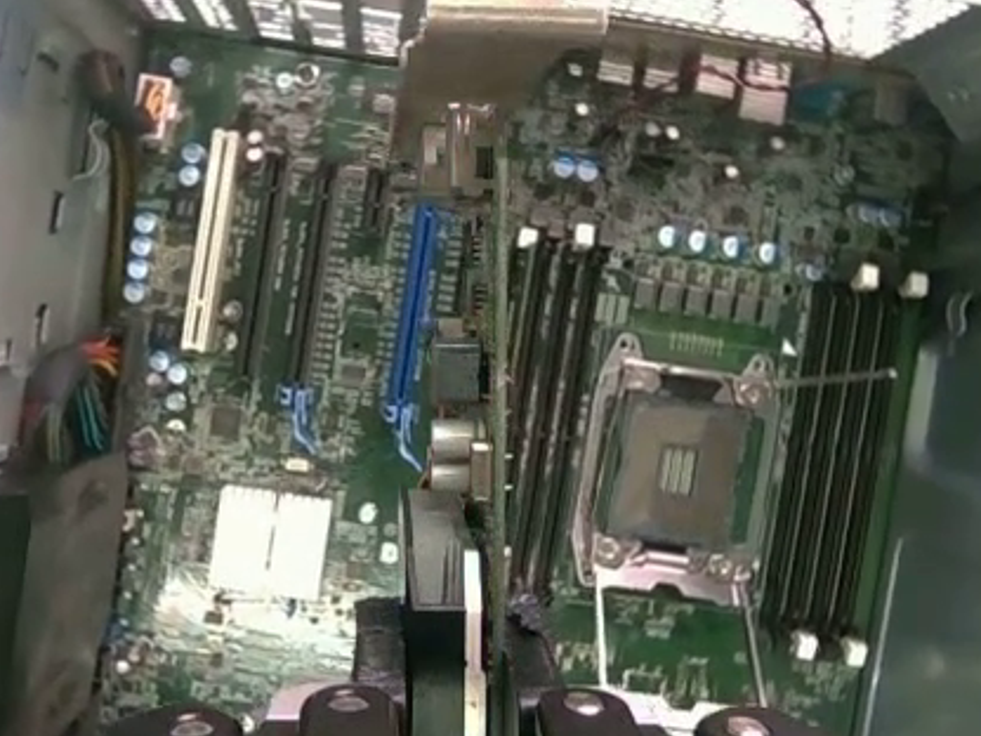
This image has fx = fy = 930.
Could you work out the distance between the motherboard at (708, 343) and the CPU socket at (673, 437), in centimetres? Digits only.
4.1
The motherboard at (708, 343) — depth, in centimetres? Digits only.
37.5
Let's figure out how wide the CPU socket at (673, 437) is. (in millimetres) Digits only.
71
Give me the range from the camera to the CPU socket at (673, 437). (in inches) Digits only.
14.7
